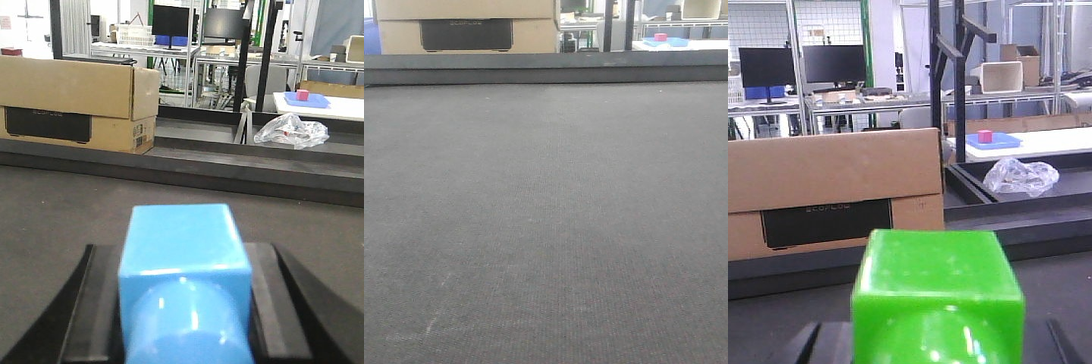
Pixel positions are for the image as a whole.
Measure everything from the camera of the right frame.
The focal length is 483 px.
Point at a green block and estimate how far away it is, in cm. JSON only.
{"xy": [939, 296], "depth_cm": 8.5}
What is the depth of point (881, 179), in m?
0.908
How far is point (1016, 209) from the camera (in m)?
1.251
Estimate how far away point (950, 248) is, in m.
0.103
